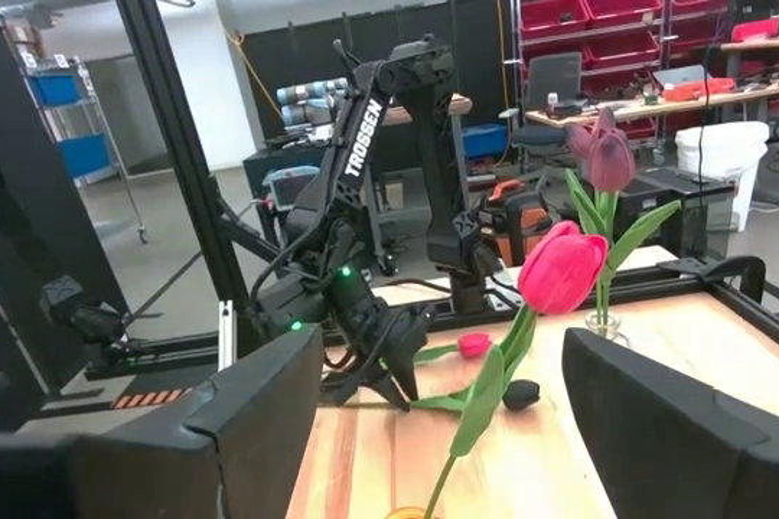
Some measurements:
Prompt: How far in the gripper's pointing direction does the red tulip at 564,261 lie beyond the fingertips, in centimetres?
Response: Roughly 10.5 centimetres ahead of the tips.

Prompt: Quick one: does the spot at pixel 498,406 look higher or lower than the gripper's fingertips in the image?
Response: In the image, the spot at pixel 498,406 appears lower than the gripper's fingertips.

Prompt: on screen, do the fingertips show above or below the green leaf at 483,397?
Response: The fingertips appear above the green leaf at 483,397 in the picture.

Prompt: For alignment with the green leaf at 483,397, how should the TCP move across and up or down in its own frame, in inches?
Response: You'd move 1.2 inches right and 3.7 inches down.

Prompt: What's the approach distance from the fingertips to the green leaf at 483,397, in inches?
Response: Close to 4.2 inches.

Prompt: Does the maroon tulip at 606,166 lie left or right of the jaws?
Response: It's right for the maroon tulip at 606,166.

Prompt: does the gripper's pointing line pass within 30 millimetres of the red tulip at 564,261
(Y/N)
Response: N.

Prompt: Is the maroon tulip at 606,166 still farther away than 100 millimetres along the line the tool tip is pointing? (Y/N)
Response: Y.

